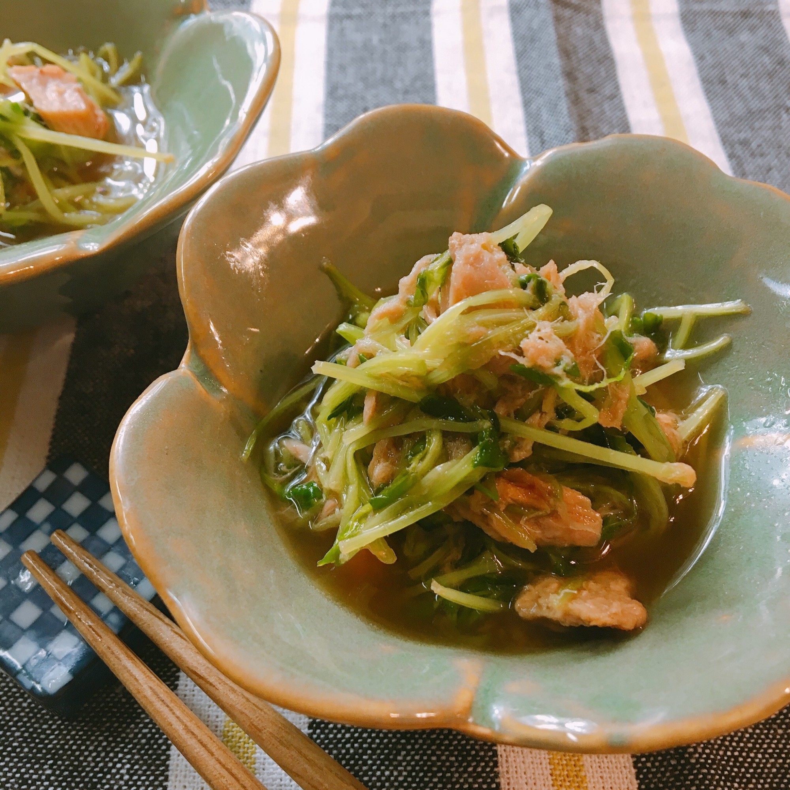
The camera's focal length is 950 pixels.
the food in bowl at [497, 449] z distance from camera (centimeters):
16.3
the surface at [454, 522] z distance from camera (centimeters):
17.7
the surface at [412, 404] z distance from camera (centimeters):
17.3
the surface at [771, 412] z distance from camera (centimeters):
17.7
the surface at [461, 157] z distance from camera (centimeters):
19.7
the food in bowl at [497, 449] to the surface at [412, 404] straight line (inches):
0.7
